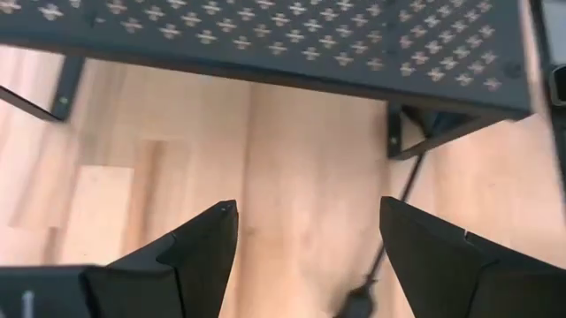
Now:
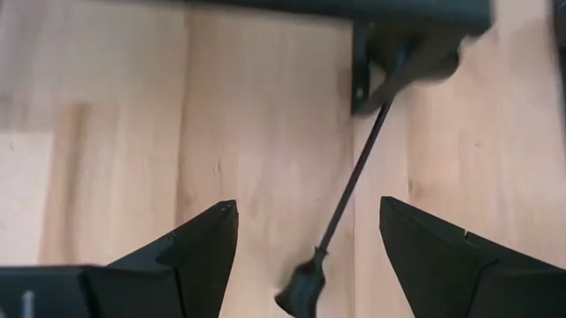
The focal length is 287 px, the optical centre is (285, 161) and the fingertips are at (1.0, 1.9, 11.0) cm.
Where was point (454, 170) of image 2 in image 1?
[472, 203]
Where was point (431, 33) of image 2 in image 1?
[479, 115]
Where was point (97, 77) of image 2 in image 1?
[172, 118]
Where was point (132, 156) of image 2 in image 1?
[201, 190]
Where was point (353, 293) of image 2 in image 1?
[394, 314]
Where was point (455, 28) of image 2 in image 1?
[496, 112]
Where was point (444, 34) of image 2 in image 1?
[487, 116]
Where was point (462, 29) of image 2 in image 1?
[503, 113]
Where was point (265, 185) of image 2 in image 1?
[317, 218]
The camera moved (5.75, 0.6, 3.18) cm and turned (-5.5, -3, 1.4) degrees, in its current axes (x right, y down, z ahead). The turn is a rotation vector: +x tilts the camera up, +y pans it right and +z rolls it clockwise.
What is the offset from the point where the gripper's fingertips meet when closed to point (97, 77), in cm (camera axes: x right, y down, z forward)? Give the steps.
Same point in image 1: (172, 118)
Lens distortion: small
Corrected for the turn = (172, 118) rotated by (5.5, 3, -1.4) degrees = (186, 93)
Parallax in x = 186 − 97 = 89 px
Pixels from centre = 186 − 285 = -99 px
Depth = (focal length × move right − pixels from centre × move ahead) / parallax = (287 × 5.75 − (-99) × 3.18) / 89 = (1650.25 − (-314.82)) / 89 = 1965.07 / 89 = 22.1 cm
Right of the camera ≈ -14.7 cm
Down from the camera ≈ -6.6 cm
From the fingertips = (right, down, depth) − fingertips = (-14.7, -6.6, 22.1) − (1.0, 1.9, 11.0) = (-15.7, -8.5, 11.1) cm
Would closing now pinch that exact spot? no
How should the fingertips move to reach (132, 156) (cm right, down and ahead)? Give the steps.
Same point in image 1: (201, 190)
Lens distortion: small
Corrected for the turn = (201, 190) rotated by (5.5, 3, -1.4) degrees = (218, 164)
Parallax in x = 218 − 132 = 86 px
Pixels from centre = 218 − 285 = -67 px
Depth = (focal length × move right − pixels from centre × move ahead) / parallax = (287 × 5.75 − (-67) × 3.18) / 86 = (1650.25 − (-213.06)) / 86 = 1863.31 / 86 = 21.7 cm
Right of the camera = (x − centre x) × depth / focal length = (132 − 285) × 21.7 / 287 = -11.6 cm
Down from the camera = (y − centre y) × depth / focal length = (156 − 161) × 21.7 / 287 = -0.4 cm
From the fingertips = (right, down, depth) − fingertips = (-11.6, -0.4, 21.7) − (1.0, 1.9, 11.0) = (-12.6, -2.3, 10.7) cm
Would closing now pinch that exact spot? no
